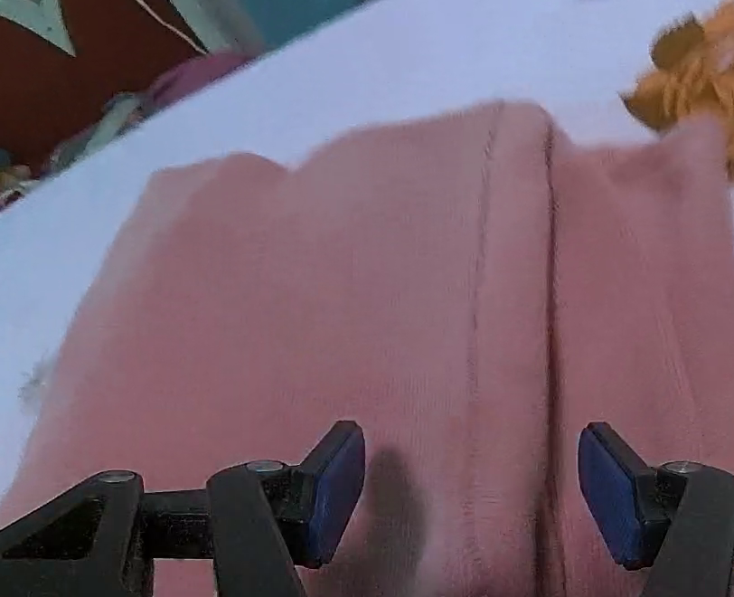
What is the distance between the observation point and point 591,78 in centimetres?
27.0

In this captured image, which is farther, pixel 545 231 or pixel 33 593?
pixel 545 231

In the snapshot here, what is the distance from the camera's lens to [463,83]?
0.32m

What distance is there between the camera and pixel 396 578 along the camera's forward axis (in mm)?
124

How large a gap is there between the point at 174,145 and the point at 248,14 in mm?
933

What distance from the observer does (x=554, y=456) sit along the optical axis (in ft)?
0.46

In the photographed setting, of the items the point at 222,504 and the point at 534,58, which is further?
the point at 534,58

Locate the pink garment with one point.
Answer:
[384,301]

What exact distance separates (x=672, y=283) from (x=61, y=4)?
1607 mm

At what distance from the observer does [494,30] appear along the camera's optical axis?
1.096 feet

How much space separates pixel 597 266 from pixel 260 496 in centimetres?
11.7

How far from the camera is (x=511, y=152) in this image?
0.625ft

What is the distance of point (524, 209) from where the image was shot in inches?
6.86

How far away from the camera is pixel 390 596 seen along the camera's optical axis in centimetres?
12.3

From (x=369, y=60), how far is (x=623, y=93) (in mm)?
184

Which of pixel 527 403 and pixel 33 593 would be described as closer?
pixel 33 593

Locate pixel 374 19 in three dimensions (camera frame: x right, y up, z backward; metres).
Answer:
(0.001, 0.190, -0.433)

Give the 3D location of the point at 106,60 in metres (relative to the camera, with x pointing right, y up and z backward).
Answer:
(-0.648, 0.560, -1.471)
